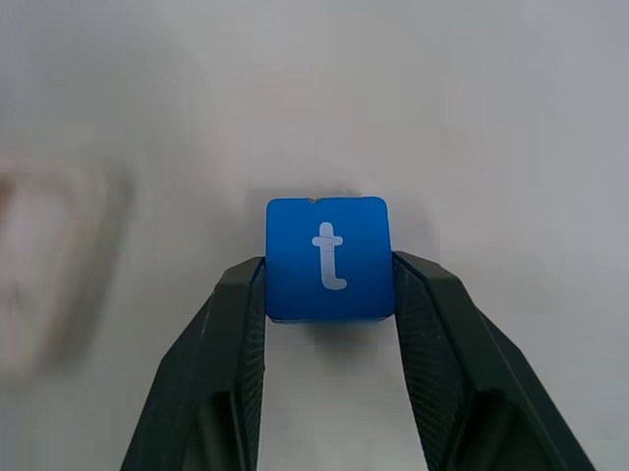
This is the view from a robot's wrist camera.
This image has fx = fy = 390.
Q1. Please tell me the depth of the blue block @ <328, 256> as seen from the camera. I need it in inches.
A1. The depth is 3.8 in.

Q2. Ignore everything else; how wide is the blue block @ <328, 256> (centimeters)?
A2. Maybe 3.1 cm.

